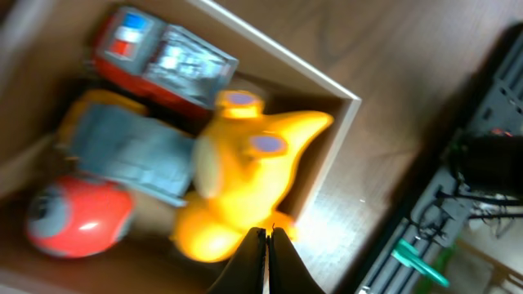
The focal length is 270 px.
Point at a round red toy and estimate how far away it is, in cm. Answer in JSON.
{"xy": [80, 211], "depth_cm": 16.2}
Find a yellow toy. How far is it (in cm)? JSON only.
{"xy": [251, 145], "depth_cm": 14.4}
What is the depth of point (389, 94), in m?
0.305
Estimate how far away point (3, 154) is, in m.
0.176
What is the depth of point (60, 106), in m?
0.202
